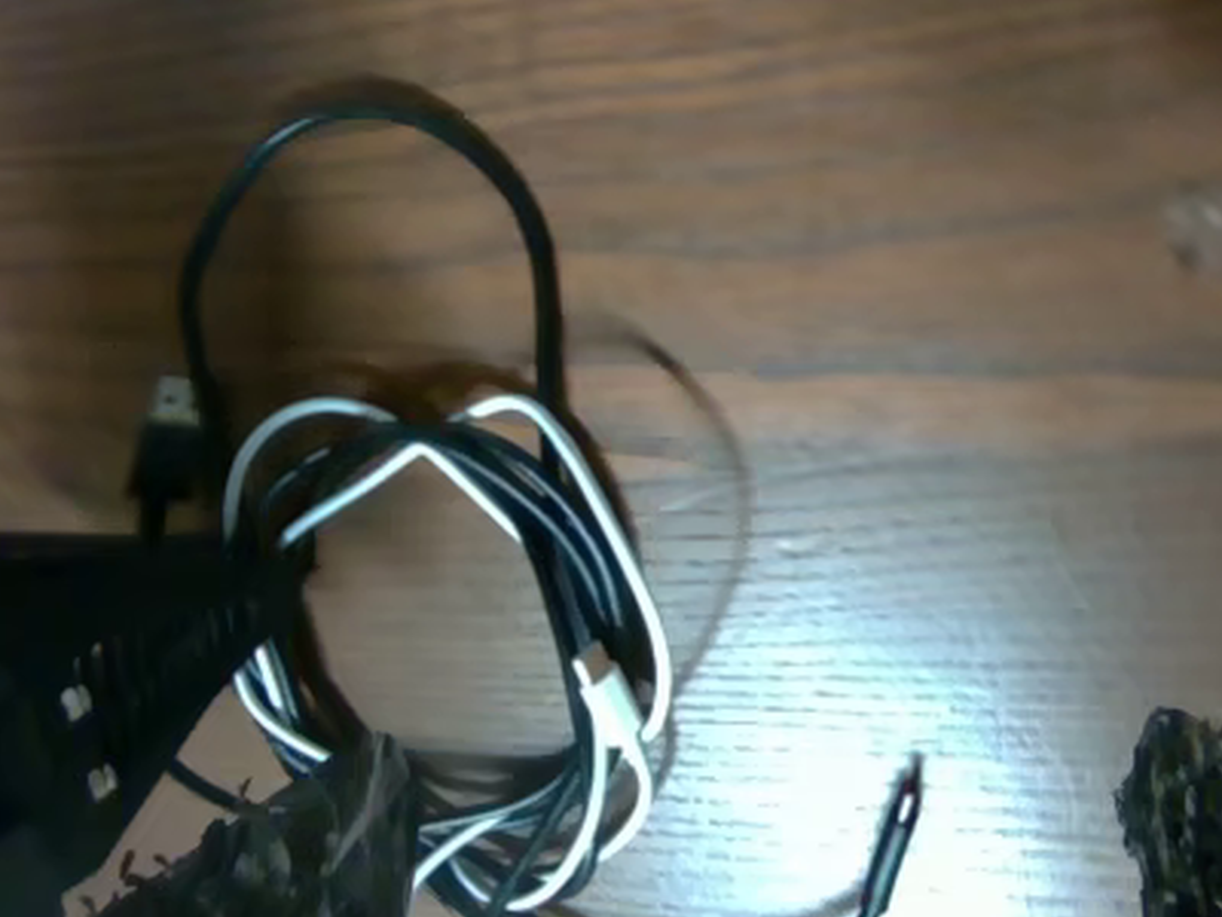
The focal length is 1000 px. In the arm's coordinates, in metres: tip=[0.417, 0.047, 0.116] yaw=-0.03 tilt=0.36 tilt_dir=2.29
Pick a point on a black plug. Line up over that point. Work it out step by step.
Black plug: pixel (163, 475)
Spot straight below the gripper: (893, 536)
Offset right in the picture: about -0.193 m
Offset up in the picture: about 0.004 m
Picture right, in the arm's axes = (cos(yaw), sin(yaw)) = (cos(-0.03), sin(-0.03)) = (1.000, -0.030)
Picture up, in the arm's axes = (-sin(yaw), cos(yaw)) = (0.030, 1.000)
Move = offset right * picture right + offset up * picture up = -0.193 * (1.000, -0.030) + 0.004 * (0.030, 1.000) = (-0.193, 0.010) m
Goal = tip + move = (0.417, 0.047) + (-0.193, 0.010) = (0.224, 0.057) m
Length of the move = sqrt((-0.193)^2 + 0.010^2) = 0.193 m
Lined up before moving (within 0.02 m)? 0.193 >= 0.02, so no
